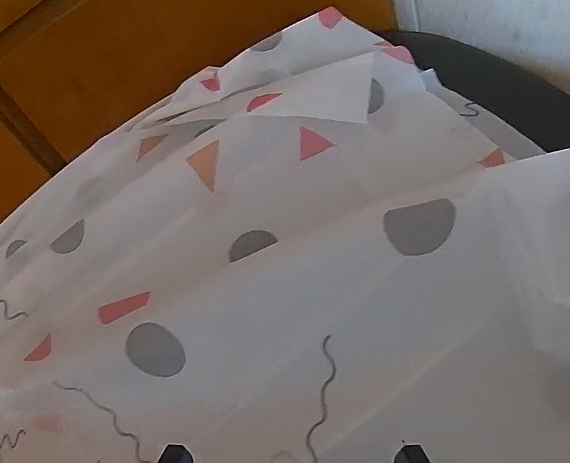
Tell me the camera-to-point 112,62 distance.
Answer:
33.0 cm.
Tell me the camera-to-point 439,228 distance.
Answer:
16.6 cm.
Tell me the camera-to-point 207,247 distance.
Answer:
26.1 cm.
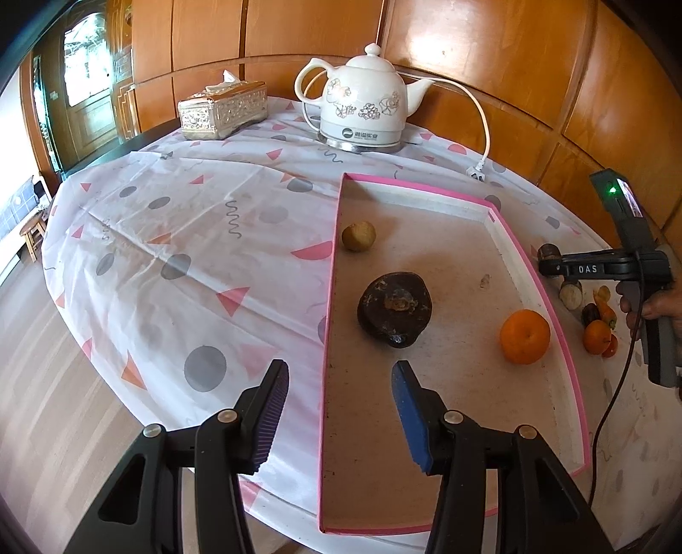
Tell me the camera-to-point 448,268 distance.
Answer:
22.3 cm.
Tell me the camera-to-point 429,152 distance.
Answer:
42.6 cm.
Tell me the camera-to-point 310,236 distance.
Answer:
23.4 cm.
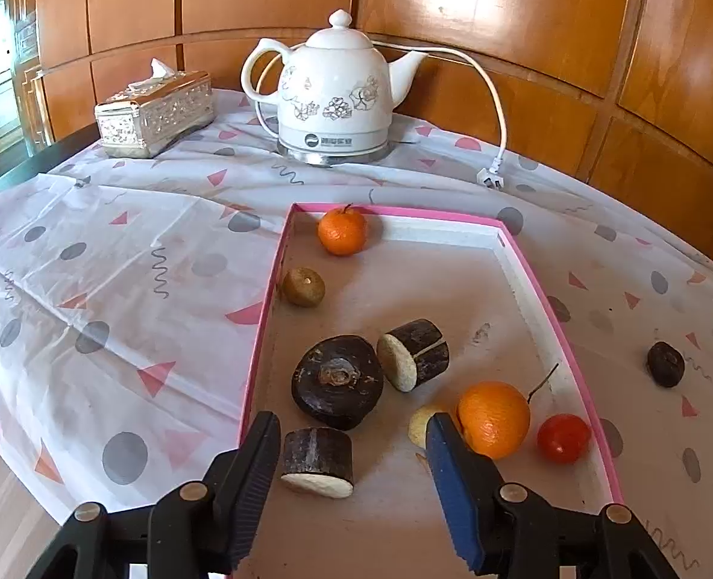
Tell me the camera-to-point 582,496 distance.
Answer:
15.8 cm.
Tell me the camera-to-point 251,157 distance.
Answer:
44.0 cm.
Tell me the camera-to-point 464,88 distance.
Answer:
46.3 cm.
